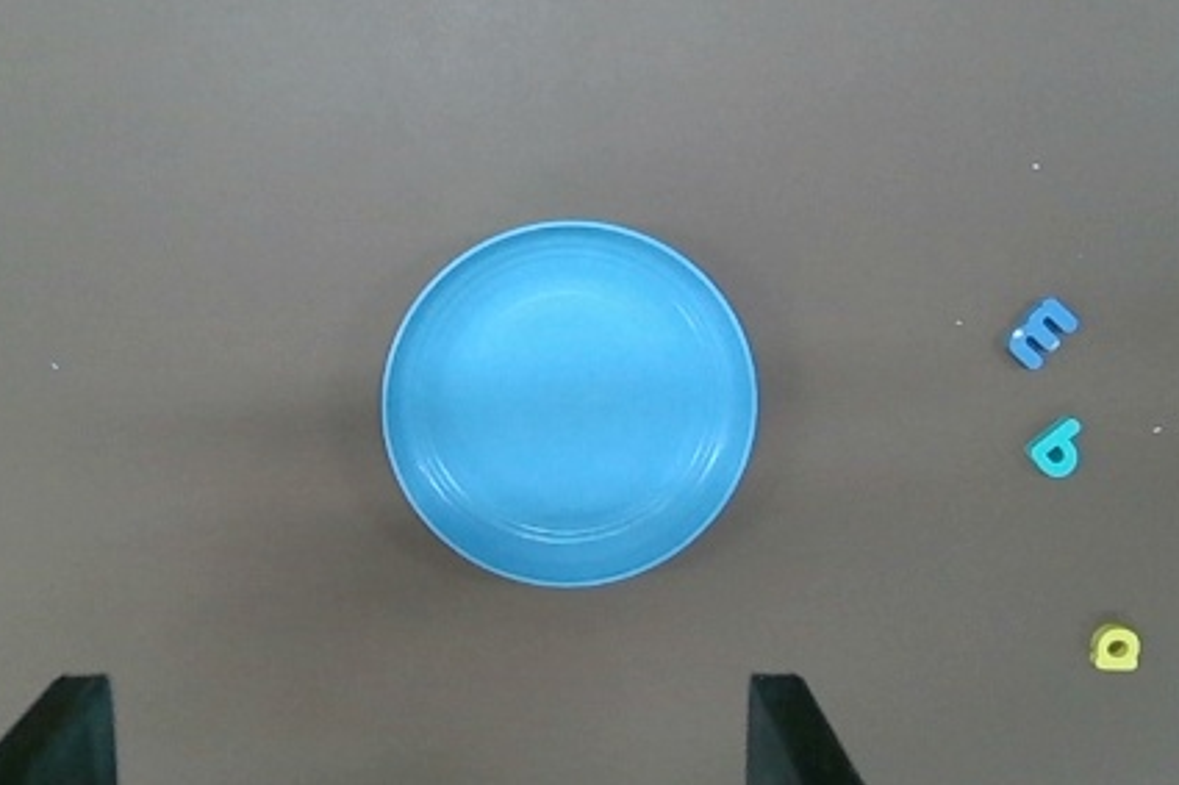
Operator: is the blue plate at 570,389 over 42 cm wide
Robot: no
